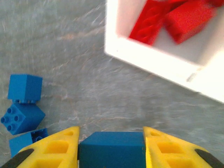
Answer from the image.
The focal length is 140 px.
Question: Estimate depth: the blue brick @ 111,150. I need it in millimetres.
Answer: 78 millimeters

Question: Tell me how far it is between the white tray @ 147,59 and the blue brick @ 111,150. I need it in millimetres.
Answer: 109 millimeters

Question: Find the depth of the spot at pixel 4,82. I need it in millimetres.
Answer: 251 millimeters

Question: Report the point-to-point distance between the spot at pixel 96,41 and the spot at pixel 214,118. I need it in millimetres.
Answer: 191 millimeters

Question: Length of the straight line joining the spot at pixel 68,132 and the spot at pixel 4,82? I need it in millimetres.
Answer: 245 millimeters

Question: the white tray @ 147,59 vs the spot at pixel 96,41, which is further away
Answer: The spot at pixel 96,41

